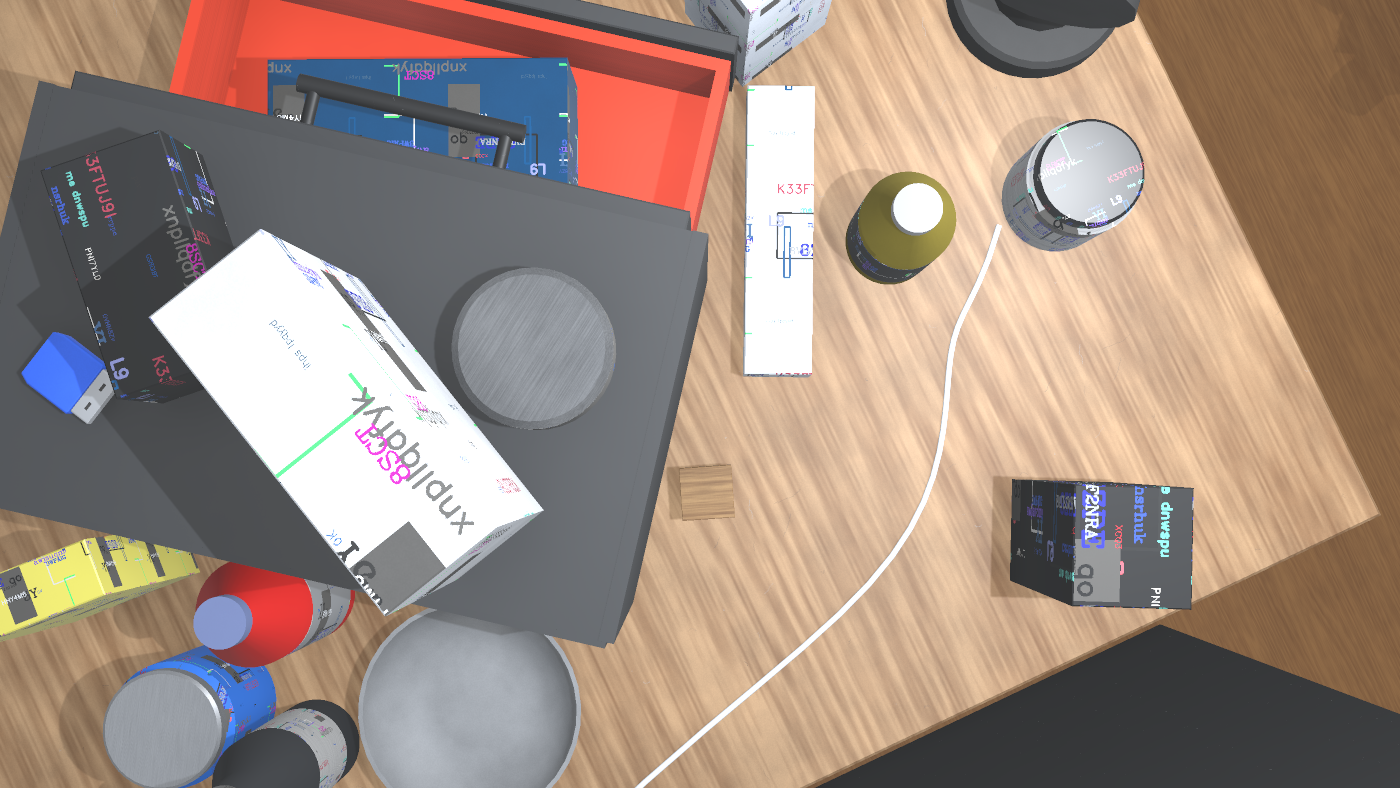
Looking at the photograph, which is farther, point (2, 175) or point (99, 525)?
point (2, 175)

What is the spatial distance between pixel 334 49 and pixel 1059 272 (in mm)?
527

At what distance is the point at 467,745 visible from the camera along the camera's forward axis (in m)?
1.105

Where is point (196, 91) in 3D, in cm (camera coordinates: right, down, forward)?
(-33.0, -19.8, 105.5)

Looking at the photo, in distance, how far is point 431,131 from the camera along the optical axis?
1025 millimetres

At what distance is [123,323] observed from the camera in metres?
0.804

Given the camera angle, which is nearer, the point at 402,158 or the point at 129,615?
the point at 402,158

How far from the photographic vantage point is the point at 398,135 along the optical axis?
3.363 feet

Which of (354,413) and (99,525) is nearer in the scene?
(354,413)

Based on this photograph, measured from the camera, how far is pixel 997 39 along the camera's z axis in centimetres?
109.2

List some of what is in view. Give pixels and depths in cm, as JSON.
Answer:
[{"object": "box", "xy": [85, 581], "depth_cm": 93.6}]

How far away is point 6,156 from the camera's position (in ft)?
3.691

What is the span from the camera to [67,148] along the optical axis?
87.9 cm

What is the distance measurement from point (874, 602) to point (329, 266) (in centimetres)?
48.5

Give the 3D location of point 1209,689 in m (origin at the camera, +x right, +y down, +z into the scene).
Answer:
(0.507, 0.294, 1.602)

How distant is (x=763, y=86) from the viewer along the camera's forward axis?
3.563 feet

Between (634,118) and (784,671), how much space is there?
396 millimetres

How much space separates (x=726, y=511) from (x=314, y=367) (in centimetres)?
45.2
